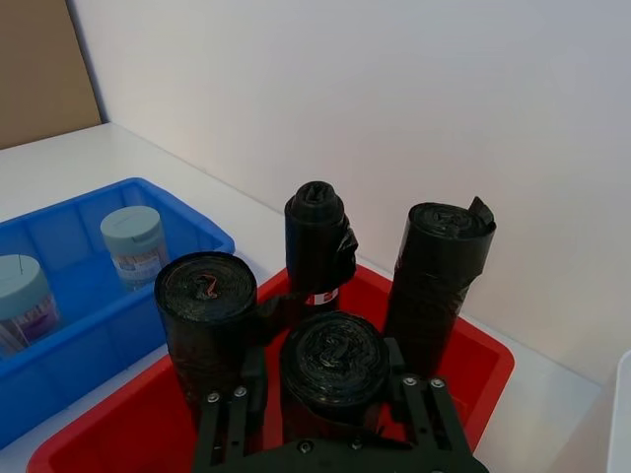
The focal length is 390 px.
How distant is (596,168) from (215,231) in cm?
29.7

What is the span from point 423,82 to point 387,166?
8.2 centimetres

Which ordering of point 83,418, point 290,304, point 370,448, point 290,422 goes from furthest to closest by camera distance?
point 83,418, point 290,304, point 290,422, point 370,448

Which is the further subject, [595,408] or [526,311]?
[526,311]

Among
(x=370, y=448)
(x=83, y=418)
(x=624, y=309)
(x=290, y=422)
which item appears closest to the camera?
(x=370, y=448)

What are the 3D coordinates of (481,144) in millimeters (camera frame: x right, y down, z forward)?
(130, -72, 299)

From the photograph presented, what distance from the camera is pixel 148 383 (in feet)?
0.76

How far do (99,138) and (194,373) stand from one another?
2.051 feet

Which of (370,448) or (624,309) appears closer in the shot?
(370,448)

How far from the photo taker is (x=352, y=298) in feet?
1.09

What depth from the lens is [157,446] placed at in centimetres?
25.4

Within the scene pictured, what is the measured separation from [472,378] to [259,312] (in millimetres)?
186

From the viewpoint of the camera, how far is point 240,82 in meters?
0.44

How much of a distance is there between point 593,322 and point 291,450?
11.86 inches

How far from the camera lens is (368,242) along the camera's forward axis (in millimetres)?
423

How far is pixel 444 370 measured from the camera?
11.39 inches

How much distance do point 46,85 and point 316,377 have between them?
72.3cm

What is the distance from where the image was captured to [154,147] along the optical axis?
638 millimetres

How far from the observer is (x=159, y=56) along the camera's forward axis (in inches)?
20.62

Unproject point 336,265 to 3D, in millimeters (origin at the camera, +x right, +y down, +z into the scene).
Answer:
(14, 18, 244)

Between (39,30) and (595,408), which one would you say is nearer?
(595,408)

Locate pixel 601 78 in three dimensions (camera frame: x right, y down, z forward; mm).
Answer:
(175, -97, 234)

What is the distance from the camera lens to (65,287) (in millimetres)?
382
